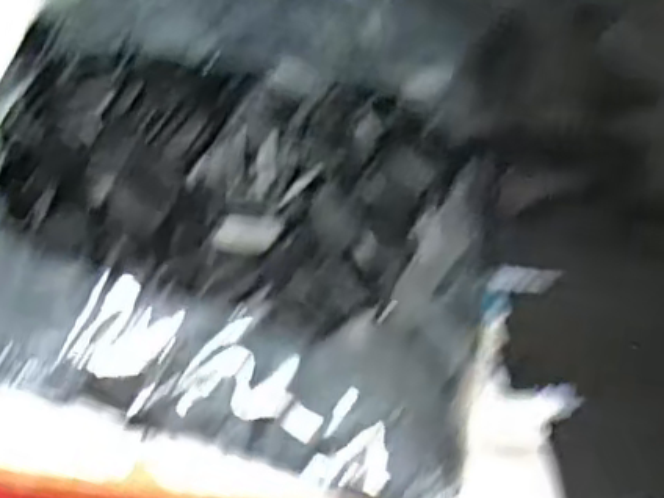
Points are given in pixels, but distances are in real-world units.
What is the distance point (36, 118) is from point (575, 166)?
26.5cm

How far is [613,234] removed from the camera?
44.2 centimetres

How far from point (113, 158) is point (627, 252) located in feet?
0.809

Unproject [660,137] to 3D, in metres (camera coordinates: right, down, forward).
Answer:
(0.144, -0.051, 0.431)

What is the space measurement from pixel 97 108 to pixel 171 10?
0.215ft

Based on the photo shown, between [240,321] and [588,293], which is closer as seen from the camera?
[240,321]

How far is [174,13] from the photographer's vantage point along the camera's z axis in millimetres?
477

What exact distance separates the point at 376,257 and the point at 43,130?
0.613 ft

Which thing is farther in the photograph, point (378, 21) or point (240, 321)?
point (378, 21)

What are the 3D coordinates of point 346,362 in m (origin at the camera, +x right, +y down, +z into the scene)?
(0.005, 0.047, 0.400)

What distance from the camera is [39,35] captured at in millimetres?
472

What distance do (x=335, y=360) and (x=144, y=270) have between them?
9.2cm

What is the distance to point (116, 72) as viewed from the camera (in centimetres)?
46.5

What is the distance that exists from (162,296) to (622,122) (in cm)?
22.0

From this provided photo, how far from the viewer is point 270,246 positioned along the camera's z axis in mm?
421

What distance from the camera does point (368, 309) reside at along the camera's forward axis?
408 millimetres

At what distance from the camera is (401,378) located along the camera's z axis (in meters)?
0.403

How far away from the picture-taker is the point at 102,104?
46.4 cm

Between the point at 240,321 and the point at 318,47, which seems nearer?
the point at 240,321

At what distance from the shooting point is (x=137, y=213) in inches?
17.42

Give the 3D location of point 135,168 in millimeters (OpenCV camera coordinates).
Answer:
(-96, -39, 447)
